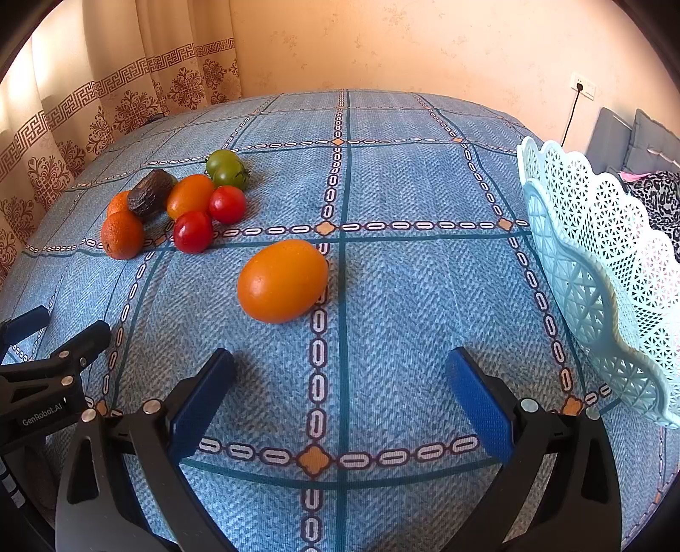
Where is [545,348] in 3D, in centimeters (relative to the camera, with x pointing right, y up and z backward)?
(11.3, -3.8, -10.5)

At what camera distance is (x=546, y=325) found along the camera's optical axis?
112 millimetres

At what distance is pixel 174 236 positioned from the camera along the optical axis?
14.6 cm

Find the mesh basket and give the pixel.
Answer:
(595, 263)

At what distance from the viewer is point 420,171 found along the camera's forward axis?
203 mm

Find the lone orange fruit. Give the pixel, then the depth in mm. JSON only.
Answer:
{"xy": [283, 280], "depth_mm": 111}

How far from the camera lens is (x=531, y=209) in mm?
90

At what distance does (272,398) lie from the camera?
10.4cm

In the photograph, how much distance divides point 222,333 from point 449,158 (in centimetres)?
24.0

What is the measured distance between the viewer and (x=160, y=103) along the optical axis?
0.45m

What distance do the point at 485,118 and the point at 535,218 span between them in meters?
0.35

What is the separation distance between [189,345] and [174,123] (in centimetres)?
44.5

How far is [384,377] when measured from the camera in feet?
0.36

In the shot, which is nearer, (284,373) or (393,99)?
(284,373)

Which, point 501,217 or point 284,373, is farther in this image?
point 501,217

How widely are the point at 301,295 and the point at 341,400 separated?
0.05 metres

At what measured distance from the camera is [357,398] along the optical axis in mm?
104

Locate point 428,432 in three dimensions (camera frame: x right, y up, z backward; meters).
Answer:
(0.039, -0.065, -0.092)

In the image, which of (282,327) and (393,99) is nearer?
(282,327)
